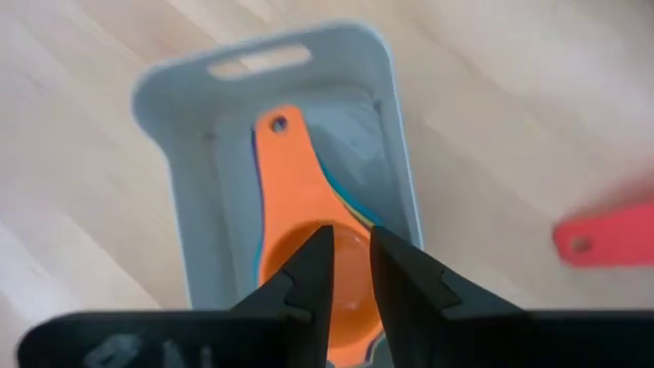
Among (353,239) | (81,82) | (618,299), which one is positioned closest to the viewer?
(353,239)

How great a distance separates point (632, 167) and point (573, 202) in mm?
40

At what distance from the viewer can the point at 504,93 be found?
0.218 m

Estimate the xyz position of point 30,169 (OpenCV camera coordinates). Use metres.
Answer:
(-0.253, -0.013, 0.282)

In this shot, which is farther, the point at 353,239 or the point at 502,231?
the point at 502,231

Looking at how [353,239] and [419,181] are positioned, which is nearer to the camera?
[353,239]

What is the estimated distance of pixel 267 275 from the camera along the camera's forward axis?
180 millimetres

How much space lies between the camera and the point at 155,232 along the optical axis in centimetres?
26.3

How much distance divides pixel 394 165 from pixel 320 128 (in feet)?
0.204

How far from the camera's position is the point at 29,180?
0.282 m

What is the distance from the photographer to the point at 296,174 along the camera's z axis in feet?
0.590

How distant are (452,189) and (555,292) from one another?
0.093m

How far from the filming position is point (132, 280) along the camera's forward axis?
26.7cm

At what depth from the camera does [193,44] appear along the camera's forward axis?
255 mm

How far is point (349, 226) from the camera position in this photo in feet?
0.561

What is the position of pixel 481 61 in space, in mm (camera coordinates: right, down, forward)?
(105, -82, 220)

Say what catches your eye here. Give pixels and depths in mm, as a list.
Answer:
- pale grey basket [169,151]: 196 mm
- orange cup [291,194]: 178 mm

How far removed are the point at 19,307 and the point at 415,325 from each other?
363mm
